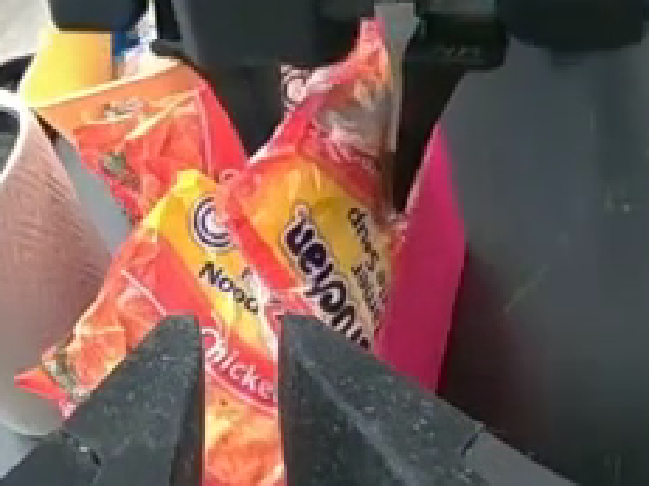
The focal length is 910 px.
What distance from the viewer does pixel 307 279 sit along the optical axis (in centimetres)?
30.2

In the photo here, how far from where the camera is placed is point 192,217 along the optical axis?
14.05 inches

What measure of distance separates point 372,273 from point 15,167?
0.505 feet

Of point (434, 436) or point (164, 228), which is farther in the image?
point (164, 228)

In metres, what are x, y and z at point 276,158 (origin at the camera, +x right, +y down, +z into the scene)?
(-0.017, -0.028, 0.300)

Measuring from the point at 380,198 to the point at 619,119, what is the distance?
166 mm

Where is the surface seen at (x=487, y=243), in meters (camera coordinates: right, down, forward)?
(0.069, -0.001, 0.425)

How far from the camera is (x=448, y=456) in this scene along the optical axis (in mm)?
74

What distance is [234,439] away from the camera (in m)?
0.35

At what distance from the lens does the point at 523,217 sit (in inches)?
16.76

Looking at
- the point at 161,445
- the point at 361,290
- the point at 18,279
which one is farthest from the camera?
the point at 18,279

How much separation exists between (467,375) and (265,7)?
20.5 centimetres

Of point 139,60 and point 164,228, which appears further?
point 139,60

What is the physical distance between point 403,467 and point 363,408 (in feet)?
0.04

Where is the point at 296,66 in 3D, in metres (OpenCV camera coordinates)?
(-0.008, -0.046, 0.238)

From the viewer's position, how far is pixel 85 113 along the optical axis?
514 mm

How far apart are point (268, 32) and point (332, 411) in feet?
0.53

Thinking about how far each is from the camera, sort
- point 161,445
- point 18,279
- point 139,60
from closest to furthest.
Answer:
1. point 161,445
2. point 18,279
3. point 139,60

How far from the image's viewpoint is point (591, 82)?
466 millimetres

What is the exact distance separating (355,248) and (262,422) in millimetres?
85

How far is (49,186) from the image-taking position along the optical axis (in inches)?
15.15

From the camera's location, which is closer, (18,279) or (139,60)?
(18,279)

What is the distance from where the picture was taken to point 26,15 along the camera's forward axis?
10.096 feet
